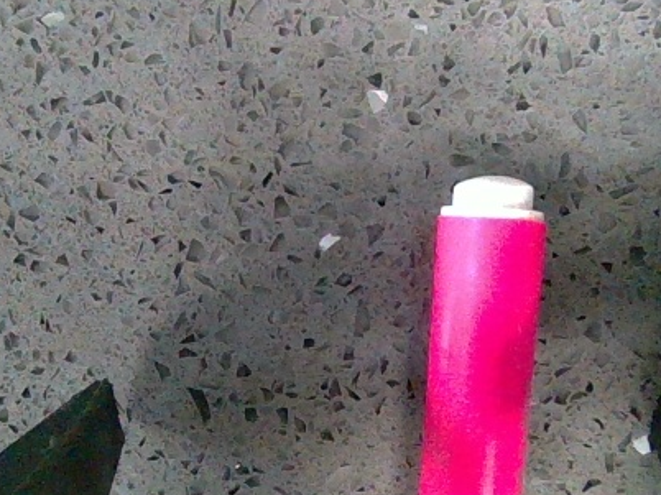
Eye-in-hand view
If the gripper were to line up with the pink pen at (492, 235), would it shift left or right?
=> Right
